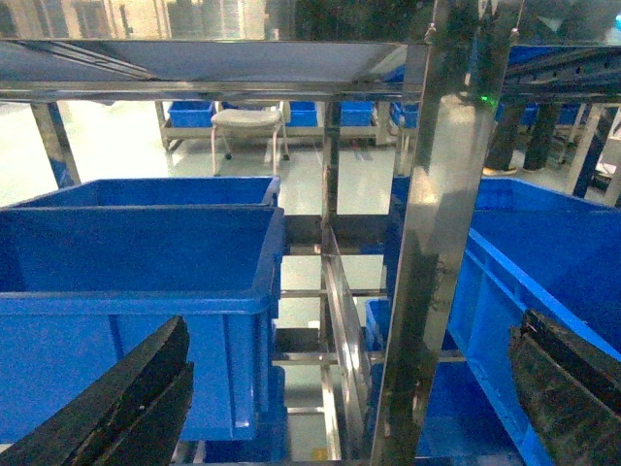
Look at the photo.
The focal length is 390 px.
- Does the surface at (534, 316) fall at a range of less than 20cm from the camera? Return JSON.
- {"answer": true}
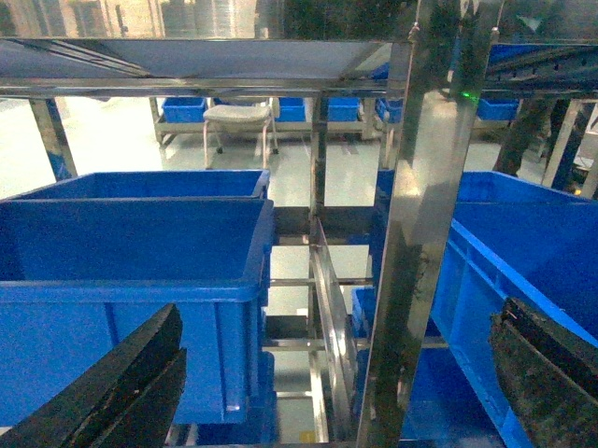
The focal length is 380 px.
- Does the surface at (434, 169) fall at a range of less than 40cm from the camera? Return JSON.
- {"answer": true}
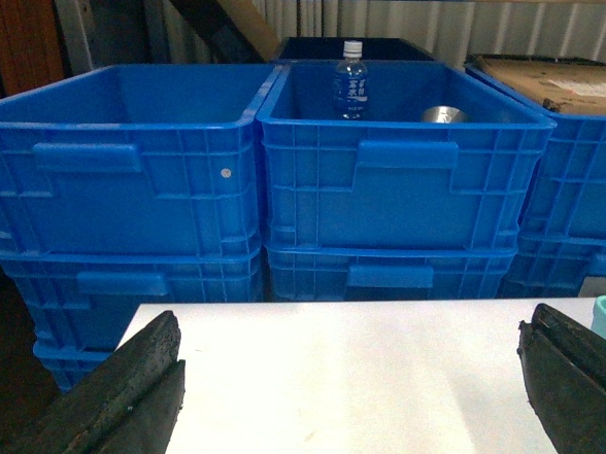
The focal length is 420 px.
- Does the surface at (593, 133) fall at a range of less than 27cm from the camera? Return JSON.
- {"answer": false}
